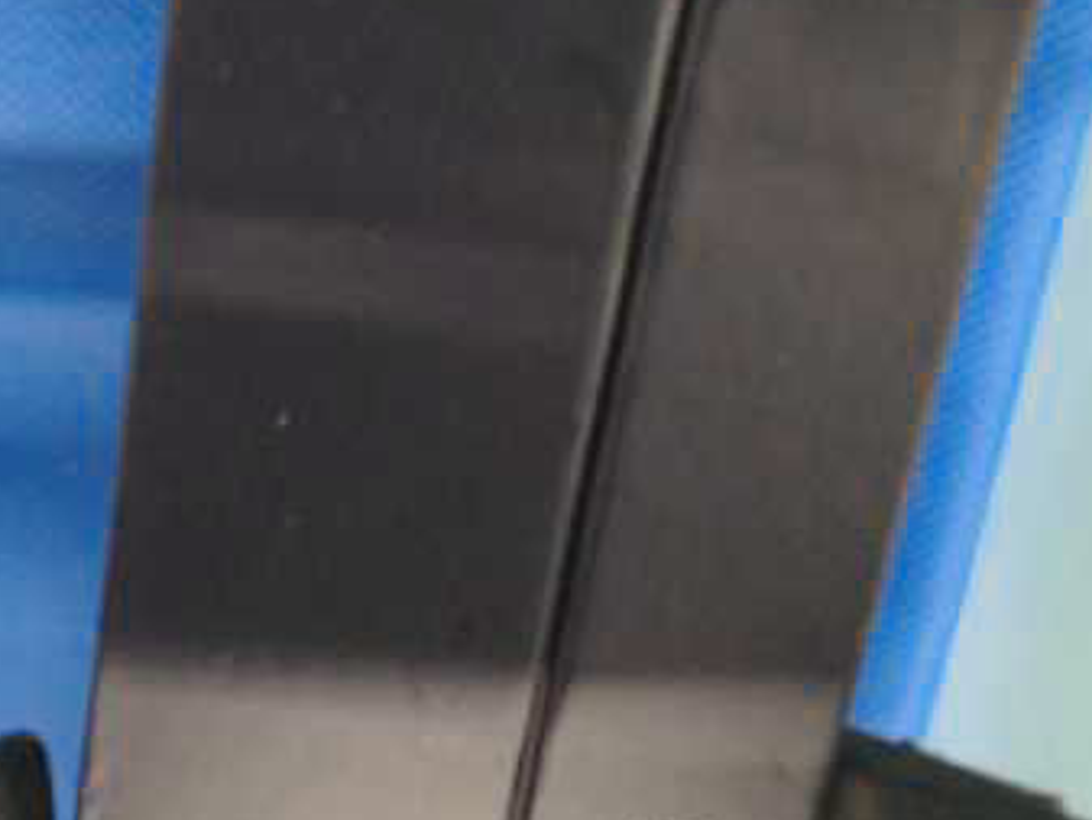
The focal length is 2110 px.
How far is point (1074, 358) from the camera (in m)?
0.215
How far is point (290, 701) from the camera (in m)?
0.145
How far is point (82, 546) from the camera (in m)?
0.238
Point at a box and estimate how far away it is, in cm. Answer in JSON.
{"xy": [847, 66], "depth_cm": 12.7}
